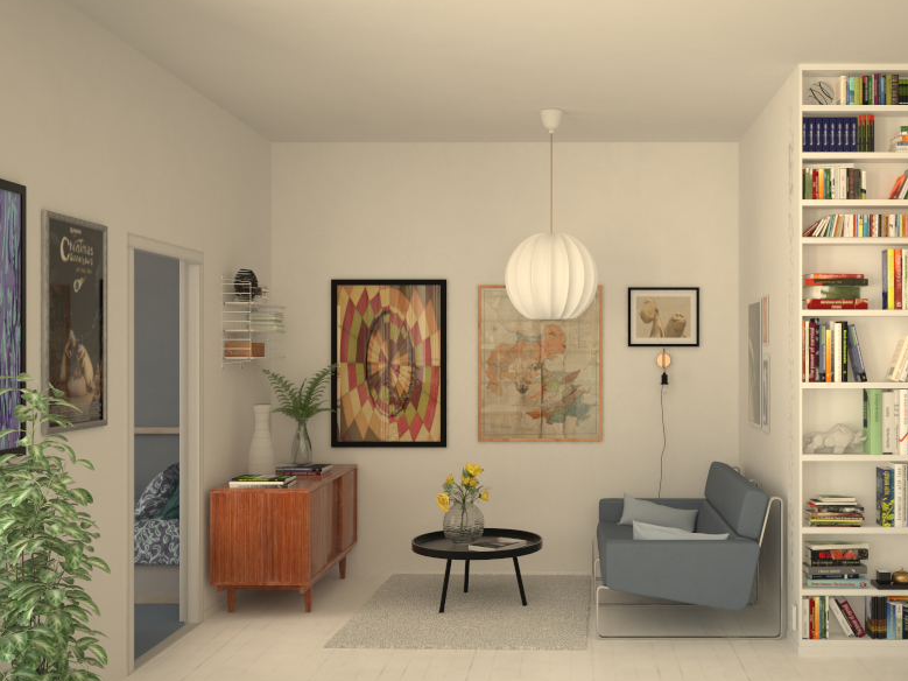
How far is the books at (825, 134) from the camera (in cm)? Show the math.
Endpoints: (825, 117), (825, 151)
Actual span ≈ 17.0 cm
Span in pixels = 151 - 117 = 34 px
Focal length ≈ 1030 px
Depth = focal length × actual span / span in pixels = 1030 × 17.0 / 34 = 515.0 cm
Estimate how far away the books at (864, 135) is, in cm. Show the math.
Endpoints: (863, 114), (864, 150)
Actual span ≈ 18.1 cm
Span in pixels = √((864 - 863)² + (150 - 114)²) = 36 px
Depth = focal length × actual span / span in pixels = 1030 × 18.1 / 36 = 517.9 cm
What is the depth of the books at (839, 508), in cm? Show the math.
Endpoints: (809, 507), (863, 509)
Actual span ≈ 27.5 cm
Span in pixels = √((863 - 809)² + (509 - 507)²) = 54 px
Depth = focal length × actual span / span in pixels = 1030 × 27.5 / 54 = 524.5 cm
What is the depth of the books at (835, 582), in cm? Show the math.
Endpoints: (802, 582), (868, 582)
Actual span ≈ 33.1 cm
Span in pixels = 868 - 802 = 66 px
Depth = focal length × actual span / span in pixels = 1030 × 33.1 / 66 = 516.6 cm
